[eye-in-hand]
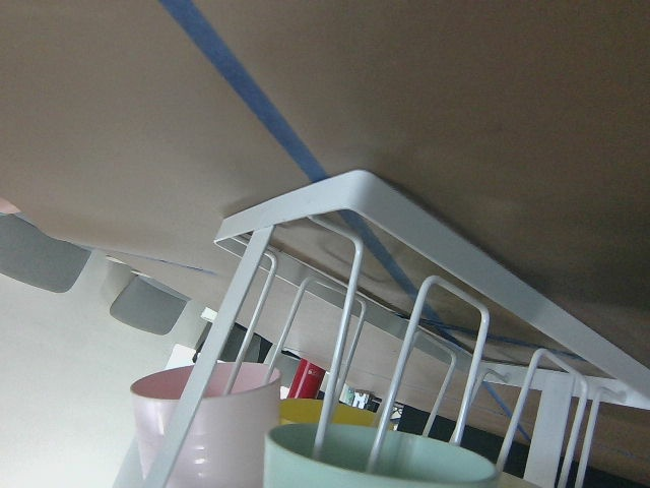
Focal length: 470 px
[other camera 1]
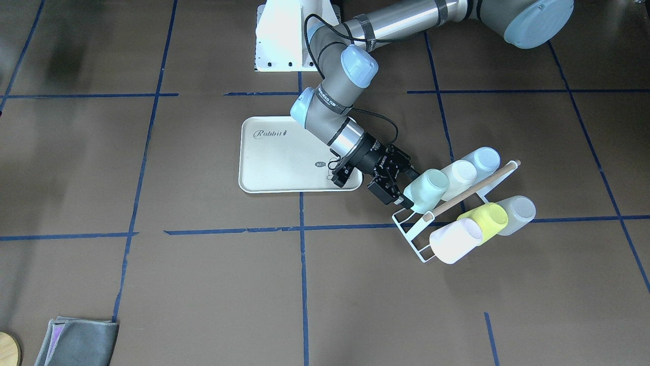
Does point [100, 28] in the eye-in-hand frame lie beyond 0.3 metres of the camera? no
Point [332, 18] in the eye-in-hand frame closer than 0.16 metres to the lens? yes
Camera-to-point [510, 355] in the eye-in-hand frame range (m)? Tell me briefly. Looks like 0.313 metres.
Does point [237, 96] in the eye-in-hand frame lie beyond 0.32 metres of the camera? no
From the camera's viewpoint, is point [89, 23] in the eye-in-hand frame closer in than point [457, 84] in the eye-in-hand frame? no
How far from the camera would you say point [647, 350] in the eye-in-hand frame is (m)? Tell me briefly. 0.216 metres.
